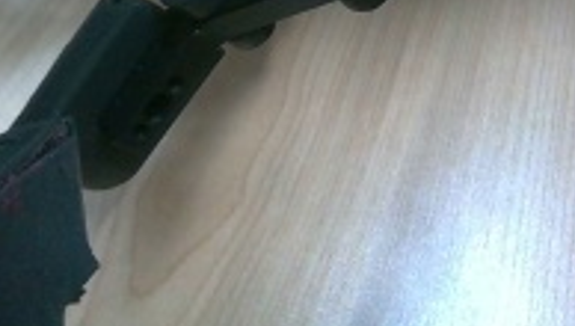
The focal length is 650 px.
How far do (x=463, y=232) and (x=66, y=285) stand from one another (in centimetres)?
10.3

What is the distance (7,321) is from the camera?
0.247 ft

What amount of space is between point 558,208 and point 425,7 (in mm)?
73

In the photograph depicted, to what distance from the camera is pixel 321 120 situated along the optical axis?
0.172m

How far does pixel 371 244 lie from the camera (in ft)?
0.511

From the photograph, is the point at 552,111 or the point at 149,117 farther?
the point at 552,111

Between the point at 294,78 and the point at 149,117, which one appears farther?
the point at 294,78

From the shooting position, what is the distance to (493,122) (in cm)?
17.9

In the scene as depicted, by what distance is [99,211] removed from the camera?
15.0cm

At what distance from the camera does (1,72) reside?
0.541 feet

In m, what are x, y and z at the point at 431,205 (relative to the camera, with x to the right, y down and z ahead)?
(0.036, 0.011, 0.163)

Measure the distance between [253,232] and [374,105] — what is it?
51mm

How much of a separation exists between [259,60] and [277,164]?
0.033 metres

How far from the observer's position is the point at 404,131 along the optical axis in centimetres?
17.4

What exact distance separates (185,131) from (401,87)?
6.2 cm

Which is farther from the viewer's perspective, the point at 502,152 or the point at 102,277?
the point at 502,152

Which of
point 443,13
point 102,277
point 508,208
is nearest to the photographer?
point 102,277

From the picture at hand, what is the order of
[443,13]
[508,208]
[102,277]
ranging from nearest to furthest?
1. [102,277]
2. [508,208]
3. [443,13]

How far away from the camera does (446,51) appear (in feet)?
0.624

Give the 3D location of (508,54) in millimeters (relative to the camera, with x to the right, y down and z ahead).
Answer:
(67, -33, 193)

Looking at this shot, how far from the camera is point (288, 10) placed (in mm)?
102

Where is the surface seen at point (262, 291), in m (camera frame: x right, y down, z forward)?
(-0.006, 0.029, 0.146)

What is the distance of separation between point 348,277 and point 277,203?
0.97 inches
